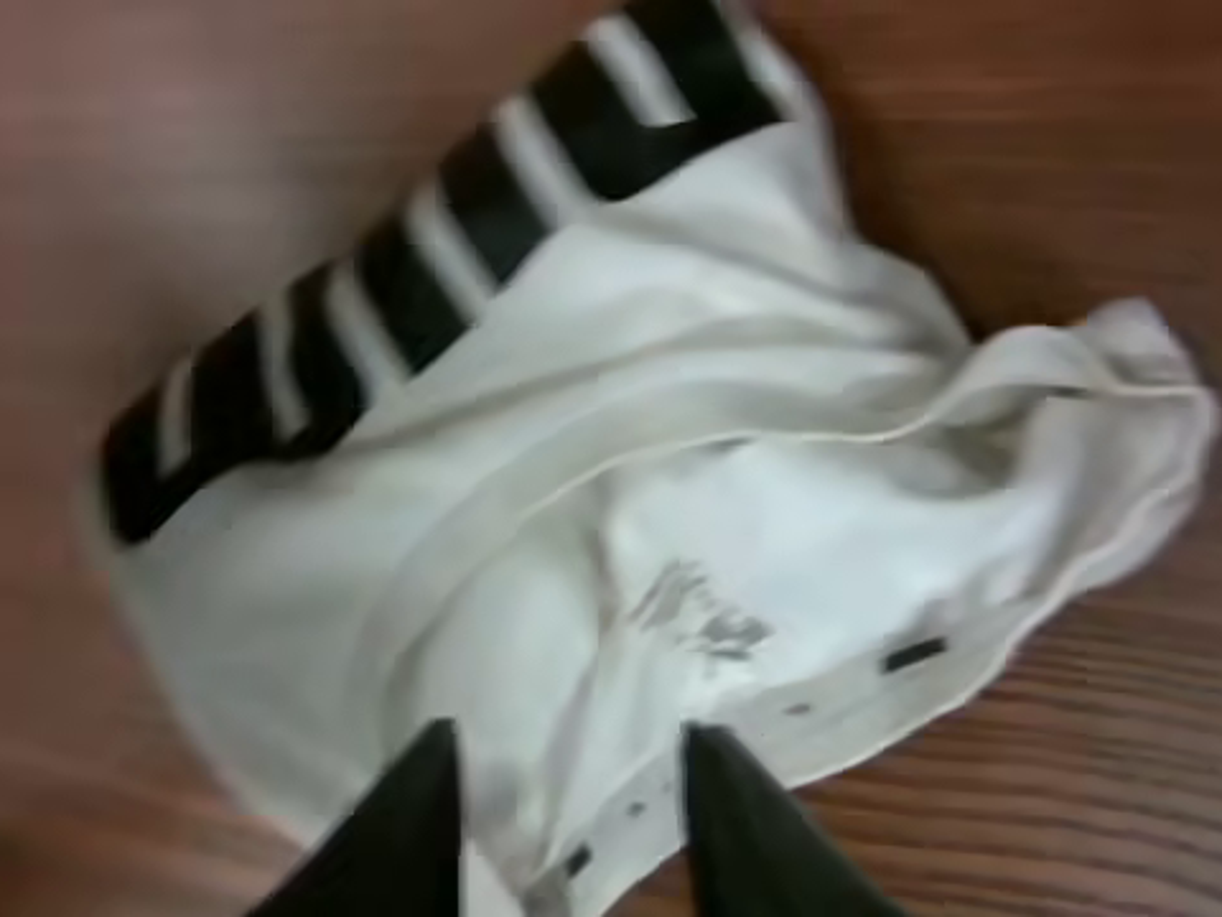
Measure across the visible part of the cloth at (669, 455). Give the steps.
Actual size: about 21.2 cm
Opposite edges: (247, 801), (905, 262)
Apparent size = sqrt((905 - 247)^2 + (801 - 262)^2) = 851 px
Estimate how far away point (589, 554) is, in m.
0.19
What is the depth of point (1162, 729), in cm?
20.8
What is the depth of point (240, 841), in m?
0.28
